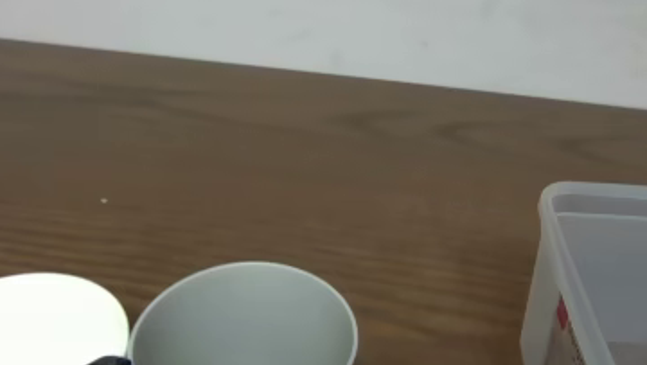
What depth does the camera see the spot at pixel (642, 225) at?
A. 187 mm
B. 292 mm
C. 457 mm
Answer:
B
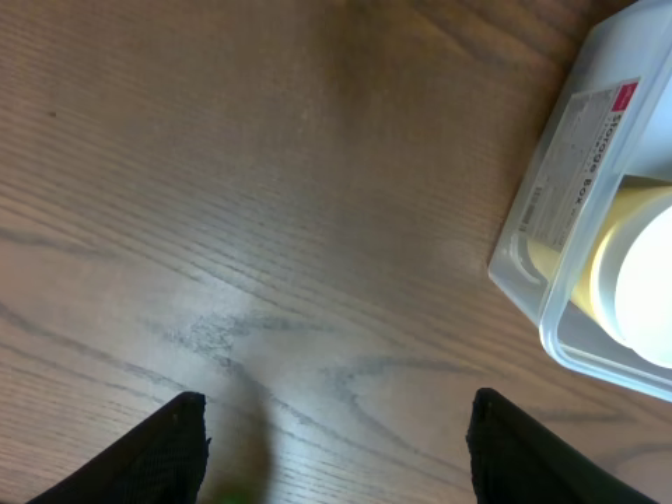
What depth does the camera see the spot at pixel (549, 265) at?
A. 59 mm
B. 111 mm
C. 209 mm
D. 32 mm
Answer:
C
